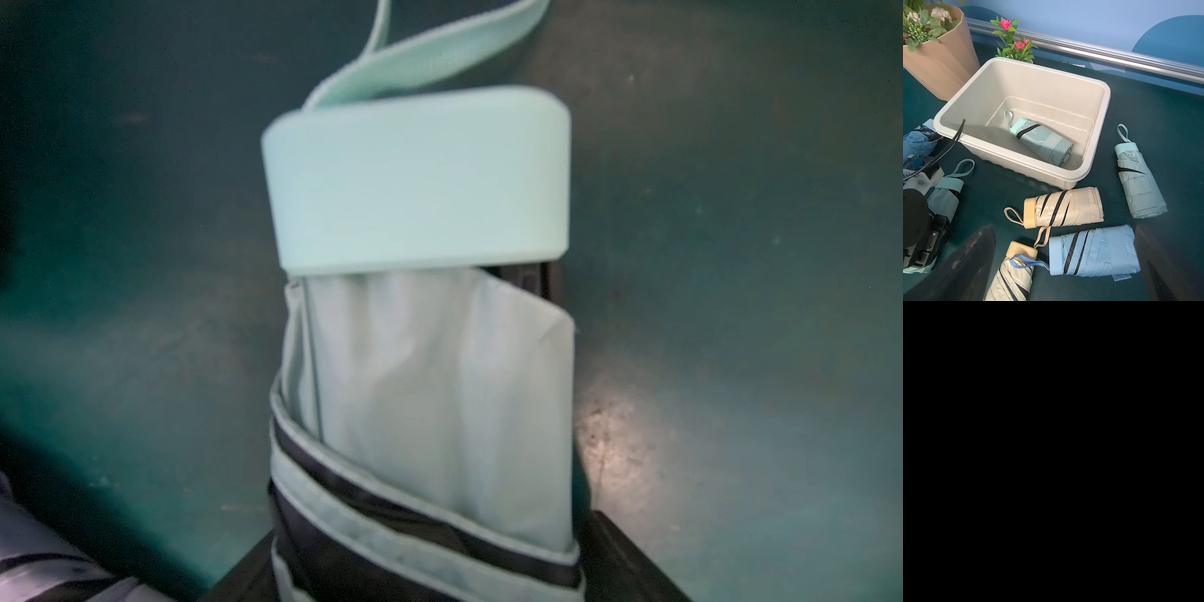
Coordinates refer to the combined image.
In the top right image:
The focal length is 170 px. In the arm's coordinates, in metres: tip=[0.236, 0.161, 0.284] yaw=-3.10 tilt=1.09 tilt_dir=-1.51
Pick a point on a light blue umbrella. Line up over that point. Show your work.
Light blue umbrella: at (1095, 250)
Spot straight below the gripper: (1065, 264)
Offset right in the image ≈ 0.055 m
Offset up in the image ≈ 0.020 m
Image right, in the arm's axes = (cos(yaw), sin(yaw)) = (cos(-3.10), sin(-3.10)) = (-0.999, -0.042)
Image up, in the arm's axes = (-sin(yaw), cos(yaw)) = (0.042, -0.999)
Move = offset right · image right + offset up · image up = 0.055 · (-0.999, -0.042) + 0.020 · (0.042, -0.999) = (-0.054, -0.022) m
Goal = tip + move = (0.236, 0.161) + (-0.054, -0.022) = (0.182, 0.139) m
Distance to move = √((-0.054)² + (-0.022)²) = 0.058 m
Already lined up (within 0.02 m)? 0.058 ≥ 0.02, so no
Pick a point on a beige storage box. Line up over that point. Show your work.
Beige storage box: at (1105, 104)
Spot straight below the gripper: (1065, 264)
Offset right in the image ≈ 0.082 m
Offset up in the image ≈ 0.246 m
Image right, in the arm's axes = (cos(yaw), sin(yaw)) = (cos(-3.10), sin(-3.10)) = (-0.999, -0.042)
Image up, in the arm's axes = (-sin(yaw), cos(yaw)) = (0.042, -0.999)
Move = offset right · image right + offset up · image up = 0.082 · (-0.999, -0.042) + 0.246 · (0.042, -0.999) = (-0.072, -0.249) m
Goal = tip + move = (0.236, 0.161) + (-0.072, -0.249) = (0.164, -0.088) m
Distance to move = √((-0.072)² + (-0.249)²) = 0.259 m
Already lined up (within 0.02 m)? 0.259 ≥ 0.02, so no
